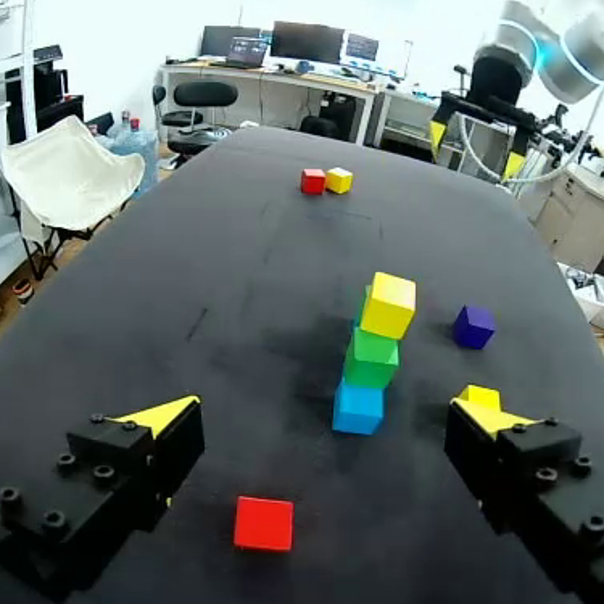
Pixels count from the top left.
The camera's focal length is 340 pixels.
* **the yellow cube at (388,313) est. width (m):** 0.031
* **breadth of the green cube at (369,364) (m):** 0.034
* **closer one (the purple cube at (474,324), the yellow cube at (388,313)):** yellow cube
